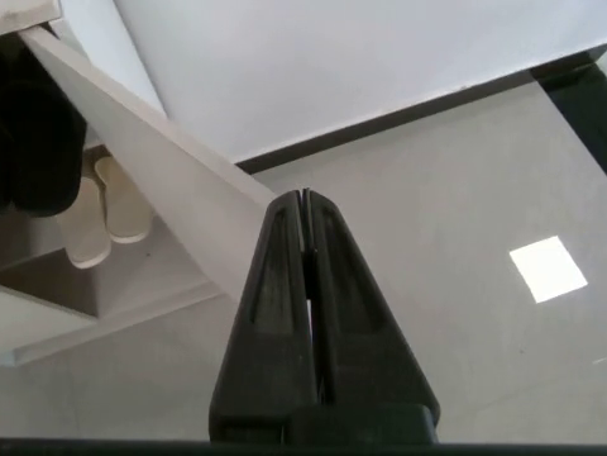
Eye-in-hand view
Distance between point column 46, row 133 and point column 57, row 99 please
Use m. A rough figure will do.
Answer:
0.04 metres
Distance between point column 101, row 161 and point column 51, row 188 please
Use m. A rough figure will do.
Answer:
0.26 metres
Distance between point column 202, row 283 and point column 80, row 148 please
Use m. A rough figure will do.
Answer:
0.51 metres
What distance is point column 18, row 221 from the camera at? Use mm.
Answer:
682 millimetres
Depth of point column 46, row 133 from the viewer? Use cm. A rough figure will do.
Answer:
47 centimetres
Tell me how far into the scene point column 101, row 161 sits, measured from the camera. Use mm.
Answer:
691 millimetres
